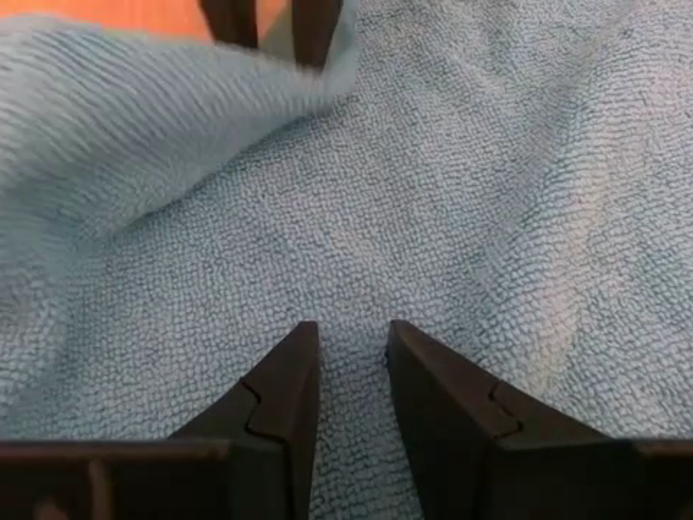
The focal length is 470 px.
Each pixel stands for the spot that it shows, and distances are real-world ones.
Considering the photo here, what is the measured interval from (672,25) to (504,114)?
6.0 cm

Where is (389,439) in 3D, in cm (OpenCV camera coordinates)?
(0.9, 3.8, 9.8)

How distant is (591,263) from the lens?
113mm

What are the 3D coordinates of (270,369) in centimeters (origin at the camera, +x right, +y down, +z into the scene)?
(-1.3, 1.8, 7.8)

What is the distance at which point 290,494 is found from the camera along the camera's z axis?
0.062 metres

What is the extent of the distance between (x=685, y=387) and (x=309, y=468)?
0.081m

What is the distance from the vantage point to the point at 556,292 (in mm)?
107

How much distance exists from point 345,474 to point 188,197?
81 mm

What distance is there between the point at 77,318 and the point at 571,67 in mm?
155

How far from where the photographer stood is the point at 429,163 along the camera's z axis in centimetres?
12.7

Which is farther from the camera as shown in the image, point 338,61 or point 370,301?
point 338,61

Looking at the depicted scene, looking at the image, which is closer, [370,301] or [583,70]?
[370,301]

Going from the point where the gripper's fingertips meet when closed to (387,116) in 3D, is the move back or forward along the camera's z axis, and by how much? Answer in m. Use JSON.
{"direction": "forward", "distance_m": 0.025}

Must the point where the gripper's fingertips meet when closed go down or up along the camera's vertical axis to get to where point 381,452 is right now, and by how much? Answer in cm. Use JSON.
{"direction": "down", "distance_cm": 2.0}

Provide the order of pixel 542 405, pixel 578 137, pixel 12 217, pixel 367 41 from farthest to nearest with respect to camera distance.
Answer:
pixel 367 41
pixel 578 137
pixel 12 217
pixel 542 405

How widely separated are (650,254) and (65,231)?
5.50 inches

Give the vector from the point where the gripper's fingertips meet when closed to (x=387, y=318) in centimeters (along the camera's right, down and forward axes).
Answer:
(0.7, -0.6, 0.1)

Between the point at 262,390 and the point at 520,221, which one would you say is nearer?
the point at 262,390

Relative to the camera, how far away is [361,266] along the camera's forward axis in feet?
0.379

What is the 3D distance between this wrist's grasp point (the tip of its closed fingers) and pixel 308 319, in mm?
13

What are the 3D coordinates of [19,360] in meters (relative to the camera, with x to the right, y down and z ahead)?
(-0.073, 0.022, 0.098)

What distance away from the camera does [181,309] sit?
0.369 feet

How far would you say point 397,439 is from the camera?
98mm

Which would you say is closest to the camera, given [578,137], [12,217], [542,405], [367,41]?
[542,405]

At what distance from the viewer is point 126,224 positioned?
0.120m

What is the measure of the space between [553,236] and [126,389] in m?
0.105

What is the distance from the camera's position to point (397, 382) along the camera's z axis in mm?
98
